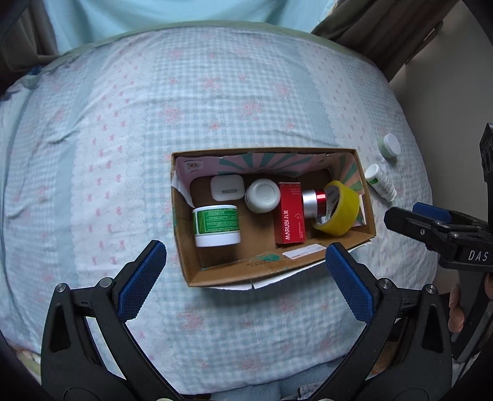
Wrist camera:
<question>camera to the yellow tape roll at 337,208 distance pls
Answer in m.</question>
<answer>0.278 m</answer>
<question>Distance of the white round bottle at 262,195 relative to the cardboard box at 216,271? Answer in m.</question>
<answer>0.137 m</answer>
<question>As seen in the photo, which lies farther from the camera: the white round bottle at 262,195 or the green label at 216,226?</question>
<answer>the white round bottle</answer>
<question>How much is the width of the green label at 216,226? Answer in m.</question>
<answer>0.031 m</answer>
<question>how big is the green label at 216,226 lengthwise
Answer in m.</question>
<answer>0.064 m</answer>
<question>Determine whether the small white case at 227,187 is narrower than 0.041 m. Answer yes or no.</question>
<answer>no</answer>
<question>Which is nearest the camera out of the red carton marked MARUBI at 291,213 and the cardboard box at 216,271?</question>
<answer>the cardboard box</answer>
